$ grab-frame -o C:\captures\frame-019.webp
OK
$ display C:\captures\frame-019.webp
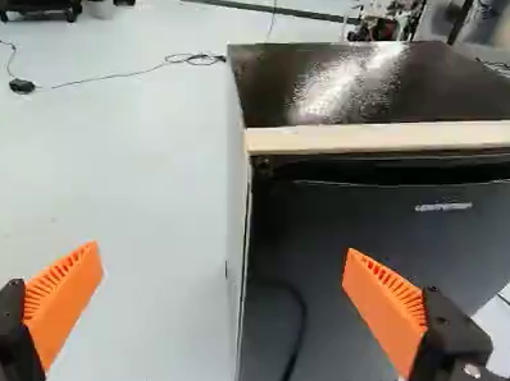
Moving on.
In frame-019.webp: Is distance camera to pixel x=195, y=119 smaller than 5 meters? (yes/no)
Yes.
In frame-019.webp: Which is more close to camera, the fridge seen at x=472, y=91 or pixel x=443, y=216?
pixel x=443, y=216
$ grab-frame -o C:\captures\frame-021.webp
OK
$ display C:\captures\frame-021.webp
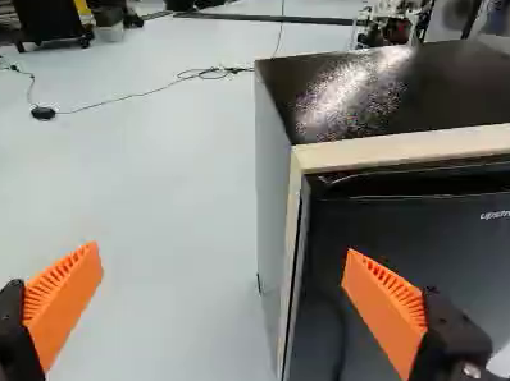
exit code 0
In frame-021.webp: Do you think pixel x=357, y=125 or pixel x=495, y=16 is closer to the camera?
pixel x=357, y=125
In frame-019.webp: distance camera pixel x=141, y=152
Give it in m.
1.66
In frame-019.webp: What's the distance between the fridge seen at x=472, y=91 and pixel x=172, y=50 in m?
2.98
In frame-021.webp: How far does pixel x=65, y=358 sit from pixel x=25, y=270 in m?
0.47
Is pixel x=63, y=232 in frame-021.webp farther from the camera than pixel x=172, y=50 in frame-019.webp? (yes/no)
No.
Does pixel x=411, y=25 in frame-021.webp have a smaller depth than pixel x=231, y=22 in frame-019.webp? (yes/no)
Yes.
